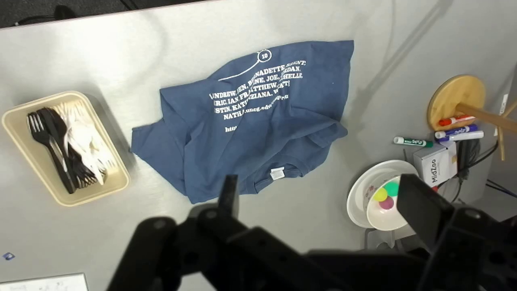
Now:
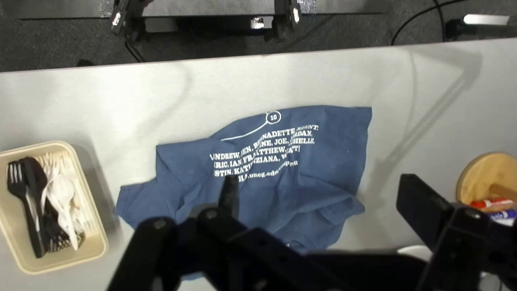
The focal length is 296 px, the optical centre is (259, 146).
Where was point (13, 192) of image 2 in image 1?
[37, 140]
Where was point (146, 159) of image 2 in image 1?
[152, 101]
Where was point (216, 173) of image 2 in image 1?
[217, 111]
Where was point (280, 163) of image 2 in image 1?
[272, 98]
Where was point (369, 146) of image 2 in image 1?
[351, 76]
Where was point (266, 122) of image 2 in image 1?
[258, 60]
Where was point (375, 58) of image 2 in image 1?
out of view
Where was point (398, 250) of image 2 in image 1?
[375, 165]
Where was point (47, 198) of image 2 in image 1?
[68, 143]
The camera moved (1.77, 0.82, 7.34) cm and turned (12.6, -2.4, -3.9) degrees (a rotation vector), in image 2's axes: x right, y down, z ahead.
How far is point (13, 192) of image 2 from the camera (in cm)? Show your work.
Same point in image 1: (37, 140)
Lens distortion: small
Corrected for the turn = (37, 140) rotated by (-12.6, 2.4, 3.9) degrees = (52, 190)
Parallax in x = 52 - 13 = 39 px
Pixels from centre = 52 - 259 = -207 px
Depth = (focal length * move right - pixels from centre * move ahead) / parallax = (296 * 1.77 - (-207) * 7.34) / 39 = (523.92 - (-1519.38)) / 39 = 2043.3 / 39 = 52.4 cm
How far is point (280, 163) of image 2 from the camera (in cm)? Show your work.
Same point in image 1: (272, 98)
Lens distortion: small
Corrected for the turn = (272, 98) rotated by (-12.6, 2.4, 3.9) degrees = (285, 165)
Parallax in x = 285 - 280 = 5 px, too small to triangulate
Depth ≈ 60.0 cm
